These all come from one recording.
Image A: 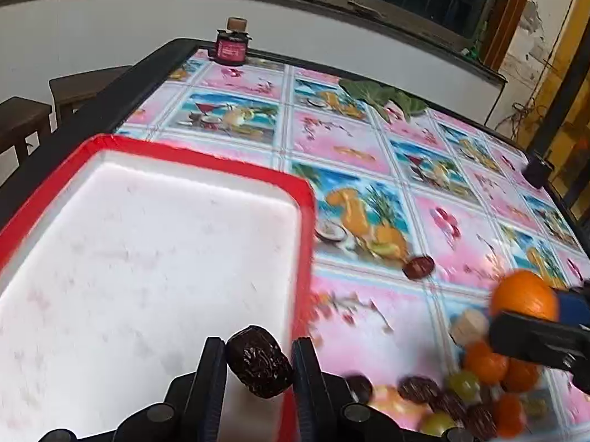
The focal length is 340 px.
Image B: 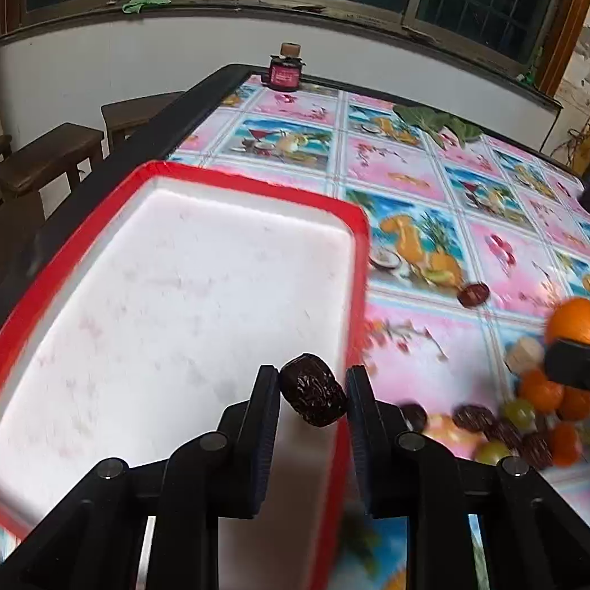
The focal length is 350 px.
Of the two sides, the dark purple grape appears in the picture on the right.
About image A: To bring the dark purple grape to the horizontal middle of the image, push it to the left.
